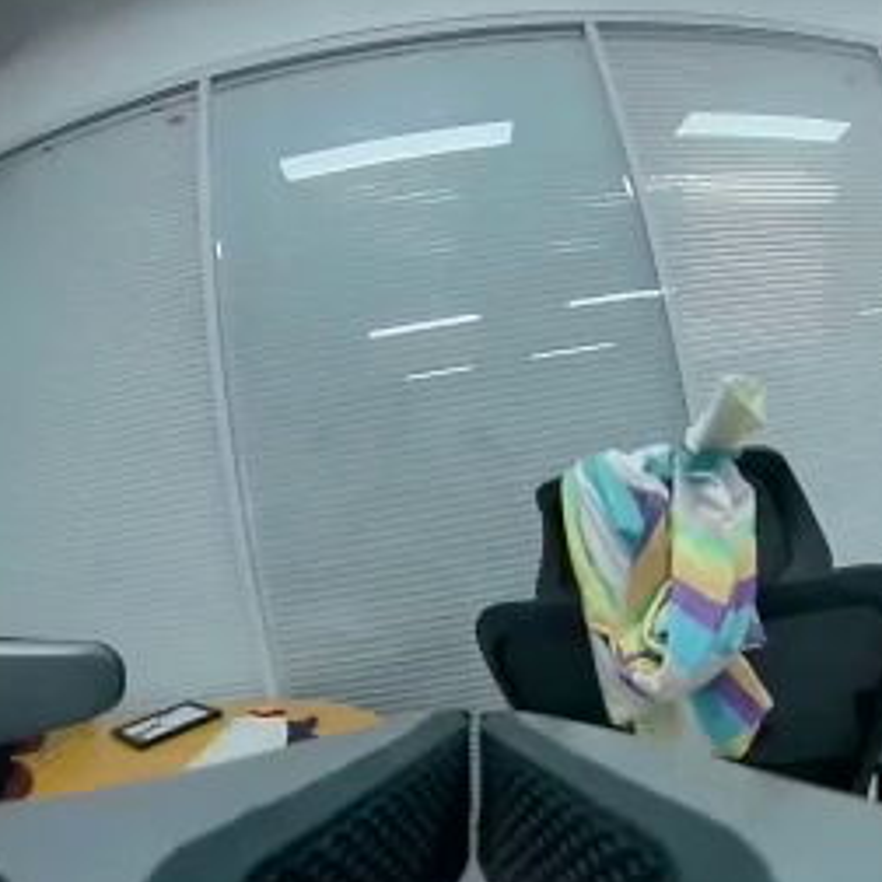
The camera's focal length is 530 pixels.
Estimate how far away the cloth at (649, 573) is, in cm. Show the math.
Physical size ≈ 15.7 cm
Opposite edges: (574, 576), (753, 569)
Apparent size = sqrt((753 - 574)^2 + (576 - 569)^2) = 179 px
Depth = focal length * physical size / apparent size = 530 * 15.7 / 179 = 46.5 cm
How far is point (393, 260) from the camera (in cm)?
114.4
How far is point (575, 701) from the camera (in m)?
0.590
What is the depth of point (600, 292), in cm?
116.9
